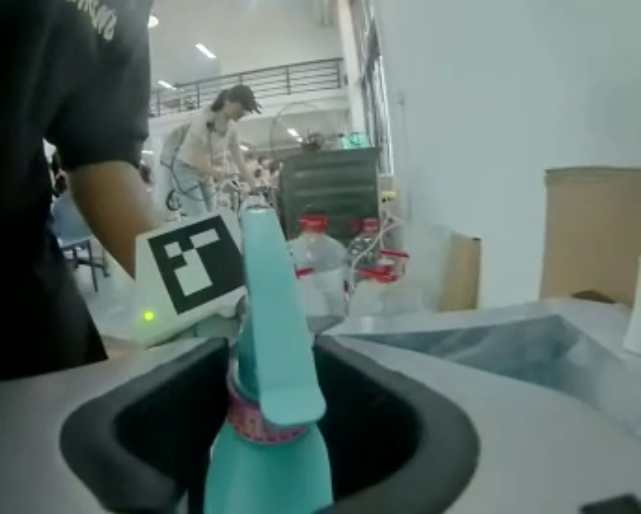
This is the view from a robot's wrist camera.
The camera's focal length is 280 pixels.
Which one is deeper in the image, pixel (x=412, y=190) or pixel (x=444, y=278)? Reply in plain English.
Pixel (x=412, y=190) is further away.
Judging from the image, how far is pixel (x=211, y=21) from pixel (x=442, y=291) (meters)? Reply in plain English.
That's roughly 5.80 meters.
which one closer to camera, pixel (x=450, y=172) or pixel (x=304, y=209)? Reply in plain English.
Pixel (x=450, y=172) is nearer.
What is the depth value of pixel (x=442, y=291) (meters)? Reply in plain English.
Depth: 1.31 meters.
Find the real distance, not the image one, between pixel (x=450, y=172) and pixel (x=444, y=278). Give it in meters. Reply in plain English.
Straight line: 0.49 meters.
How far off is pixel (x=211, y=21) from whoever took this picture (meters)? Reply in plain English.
About 3.85 meters.
